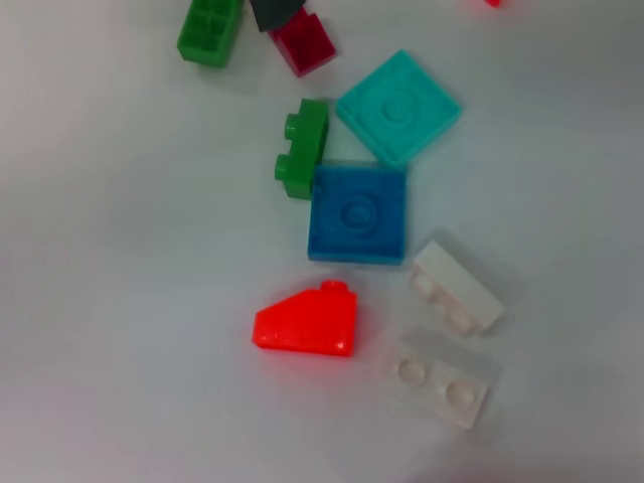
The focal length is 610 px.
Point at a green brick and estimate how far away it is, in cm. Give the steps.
Pixel: (303, 148)
Edge pixels: (289, 196), (314, 99)
Size in pixels = √((314 - 289)² + (196 - 99)²) = 100 px
Actual size ≈ 3.5 cm
Depth = focal length · actual size / size in pixels = 610 · 3.5 / 100 = 21.4 cm
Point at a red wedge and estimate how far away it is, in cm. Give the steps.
Pixel: (307, 322)
Edge pixels: (260, 310), (356, 320)
Size in pixels = √((356 - 260)² + (320 - 310)²) = 97 px
Actual size ≈ 3.1 cm
Depth = focal length · actual size / size in pixels = 610 · 3.1 / 97 = 19.5 cm
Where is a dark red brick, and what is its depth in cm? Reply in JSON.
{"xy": [304, 42], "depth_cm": 23.0}
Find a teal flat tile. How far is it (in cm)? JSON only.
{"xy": [399, 107], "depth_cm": 21.9}
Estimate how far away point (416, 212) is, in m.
0.217
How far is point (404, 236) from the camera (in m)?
0.203
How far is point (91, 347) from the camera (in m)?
0.207
